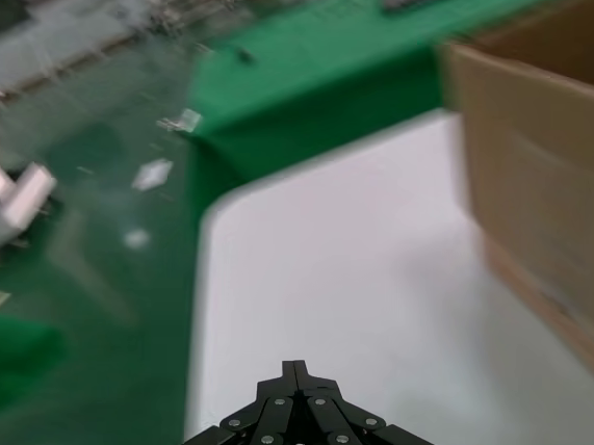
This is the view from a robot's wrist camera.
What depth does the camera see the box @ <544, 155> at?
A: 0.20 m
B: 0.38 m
A
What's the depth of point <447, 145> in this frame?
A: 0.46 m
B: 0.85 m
A
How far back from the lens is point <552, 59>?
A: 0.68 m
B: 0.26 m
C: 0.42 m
B
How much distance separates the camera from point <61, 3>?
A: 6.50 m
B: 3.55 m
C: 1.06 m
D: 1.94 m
A
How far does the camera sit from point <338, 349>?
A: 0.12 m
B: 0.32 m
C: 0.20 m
B
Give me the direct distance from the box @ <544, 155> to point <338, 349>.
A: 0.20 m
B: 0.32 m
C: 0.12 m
A
